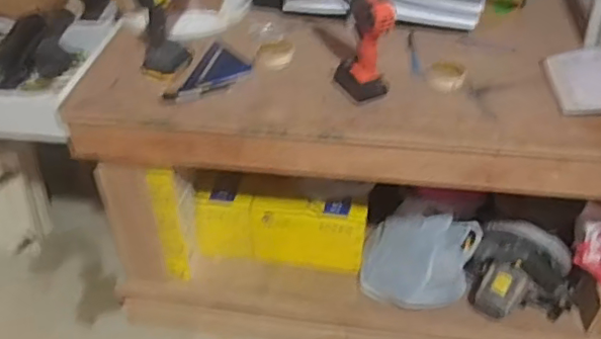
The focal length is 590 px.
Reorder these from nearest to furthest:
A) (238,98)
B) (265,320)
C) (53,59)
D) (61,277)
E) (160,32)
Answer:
(238,98) → (160,32) → (53,59) → (265,320) → (61,277)

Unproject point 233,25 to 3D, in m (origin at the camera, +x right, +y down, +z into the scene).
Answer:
(-0.176, -0.375, 1.527)

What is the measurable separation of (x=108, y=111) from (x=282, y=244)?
2.221 ft

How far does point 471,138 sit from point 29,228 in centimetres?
155.1

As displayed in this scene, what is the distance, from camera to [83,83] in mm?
1369

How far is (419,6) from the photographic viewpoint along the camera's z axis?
1.440 meters

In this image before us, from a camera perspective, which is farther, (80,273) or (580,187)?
(80,273)

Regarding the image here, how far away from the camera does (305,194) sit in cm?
165.3

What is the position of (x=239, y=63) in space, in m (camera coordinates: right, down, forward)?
(-0.146, -0.253, 1.395)

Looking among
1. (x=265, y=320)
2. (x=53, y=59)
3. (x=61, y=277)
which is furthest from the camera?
(x=61, y=277)

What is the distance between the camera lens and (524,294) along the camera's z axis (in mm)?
1589

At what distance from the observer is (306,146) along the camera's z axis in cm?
123.9

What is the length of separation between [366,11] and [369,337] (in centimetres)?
98.5

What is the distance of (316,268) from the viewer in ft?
5.562

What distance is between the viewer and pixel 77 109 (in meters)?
1.267

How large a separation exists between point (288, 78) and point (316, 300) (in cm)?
70.9

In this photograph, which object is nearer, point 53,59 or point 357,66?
point 357,66

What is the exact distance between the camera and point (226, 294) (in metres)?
1.741

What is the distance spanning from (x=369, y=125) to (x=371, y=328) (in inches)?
28.73

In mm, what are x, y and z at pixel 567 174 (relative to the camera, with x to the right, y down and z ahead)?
(527, 10, 1174)

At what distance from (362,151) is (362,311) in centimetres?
65.8

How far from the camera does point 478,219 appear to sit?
1.644 m

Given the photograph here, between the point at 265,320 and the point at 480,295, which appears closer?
the point at 480,295
